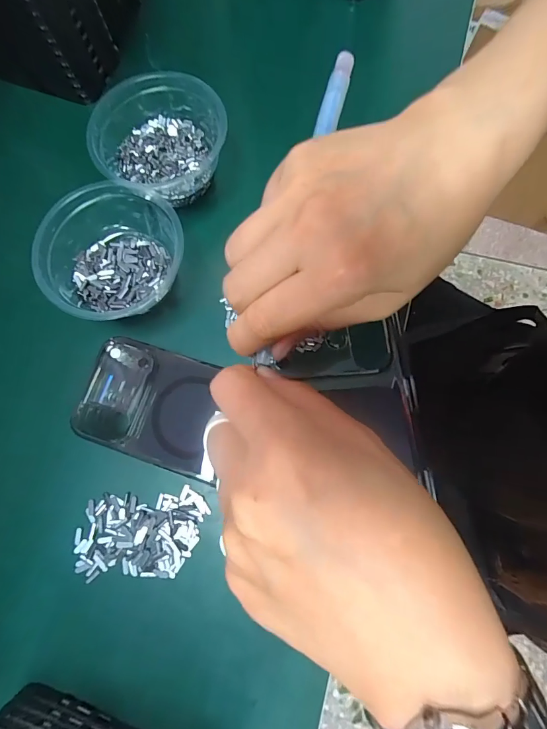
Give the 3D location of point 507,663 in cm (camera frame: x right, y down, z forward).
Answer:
(7.0, 8.9, 11.4)

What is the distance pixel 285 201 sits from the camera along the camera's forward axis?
0.15 metres

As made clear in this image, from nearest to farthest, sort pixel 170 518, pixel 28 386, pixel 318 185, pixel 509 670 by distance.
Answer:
pixel 509 670, pixel 318 185, pixel 170 518, pixel 28 386

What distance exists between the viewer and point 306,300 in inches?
5.92

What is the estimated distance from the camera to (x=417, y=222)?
0.474ft

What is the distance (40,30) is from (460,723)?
0.50 meters

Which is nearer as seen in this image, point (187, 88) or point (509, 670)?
point (509, 670)

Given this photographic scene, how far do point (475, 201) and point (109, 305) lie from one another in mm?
264

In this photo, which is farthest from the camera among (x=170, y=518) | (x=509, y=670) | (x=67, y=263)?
(x=67, y=263)

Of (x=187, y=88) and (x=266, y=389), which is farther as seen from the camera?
(x=187, y=88)

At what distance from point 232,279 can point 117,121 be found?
276 millimetres

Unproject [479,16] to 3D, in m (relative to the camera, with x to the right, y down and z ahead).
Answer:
(0.478, -0.808, 0.885)

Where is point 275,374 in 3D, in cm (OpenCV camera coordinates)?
(0.1, 0.5, 17.5)

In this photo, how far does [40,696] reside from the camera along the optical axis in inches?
10.02

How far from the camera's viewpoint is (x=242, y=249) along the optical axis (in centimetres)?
17.0

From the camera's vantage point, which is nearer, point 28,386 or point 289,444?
point 289,444

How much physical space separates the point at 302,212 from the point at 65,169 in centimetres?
38.7

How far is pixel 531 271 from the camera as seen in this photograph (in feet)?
3.70

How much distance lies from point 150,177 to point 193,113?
0.234ft

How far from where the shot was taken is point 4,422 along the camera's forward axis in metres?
0.41

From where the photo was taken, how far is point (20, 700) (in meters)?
0.25

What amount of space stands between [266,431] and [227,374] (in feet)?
0.11

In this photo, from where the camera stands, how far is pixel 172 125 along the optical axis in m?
0.35
